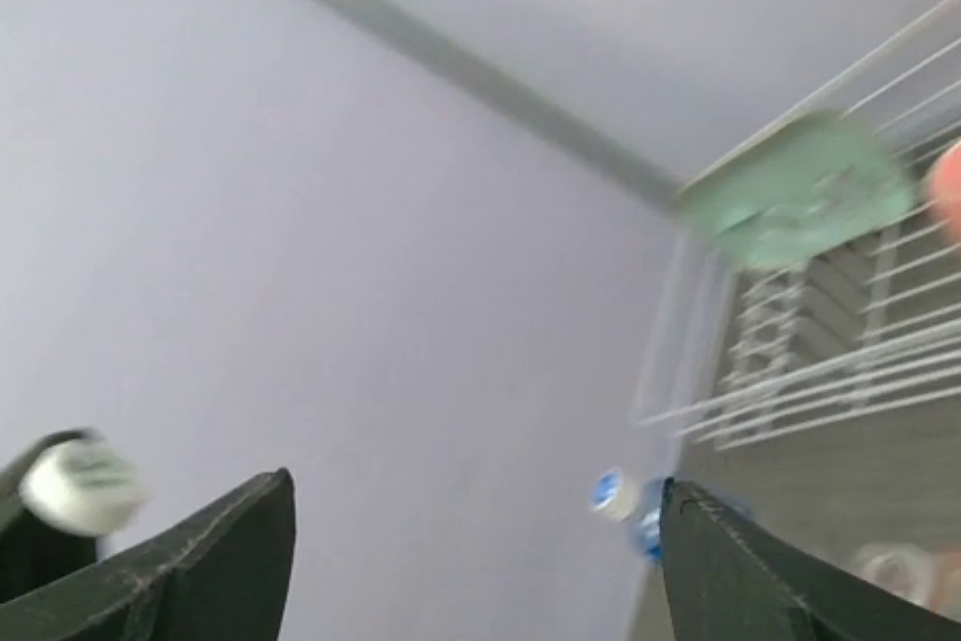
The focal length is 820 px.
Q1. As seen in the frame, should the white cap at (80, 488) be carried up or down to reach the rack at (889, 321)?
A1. up

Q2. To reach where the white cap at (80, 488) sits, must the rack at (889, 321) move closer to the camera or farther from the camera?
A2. closer

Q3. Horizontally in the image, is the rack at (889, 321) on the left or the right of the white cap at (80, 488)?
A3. right

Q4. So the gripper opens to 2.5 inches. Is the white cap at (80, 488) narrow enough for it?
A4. yes

